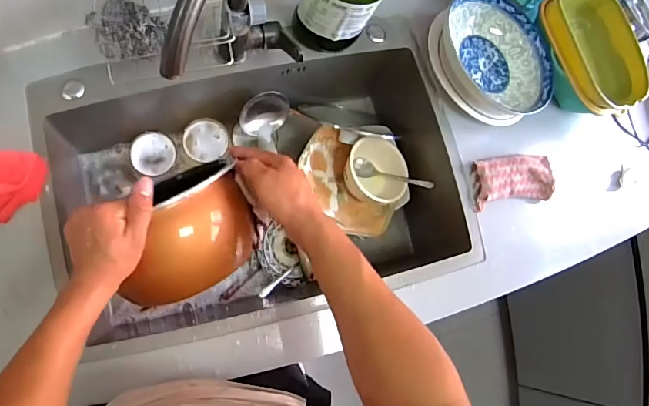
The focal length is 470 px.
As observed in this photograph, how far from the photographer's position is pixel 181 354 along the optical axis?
2.016 ft

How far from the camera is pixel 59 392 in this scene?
1.159 feet

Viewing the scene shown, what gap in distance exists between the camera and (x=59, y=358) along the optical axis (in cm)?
36.5

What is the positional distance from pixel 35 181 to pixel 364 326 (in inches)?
19.22

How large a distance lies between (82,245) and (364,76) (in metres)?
0.729

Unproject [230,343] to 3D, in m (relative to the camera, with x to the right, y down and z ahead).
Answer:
(-0.126, 0.197, 0.635)

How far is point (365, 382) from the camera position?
45.0cm

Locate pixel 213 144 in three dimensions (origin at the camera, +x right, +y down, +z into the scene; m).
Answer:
(-0.194, -0.104, 0.820)

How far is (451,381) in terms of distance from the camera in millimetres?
409

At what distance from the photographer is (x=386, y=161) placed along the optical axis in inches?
35.57

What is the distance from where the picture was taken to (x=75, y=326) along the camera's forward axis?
1.276ft

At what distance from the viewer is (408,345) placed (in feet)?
1.375

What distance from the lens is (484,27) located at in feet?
2.662

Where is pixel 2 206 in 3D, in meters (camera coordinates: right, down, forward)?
(-0.445, 0.001, 0.551)
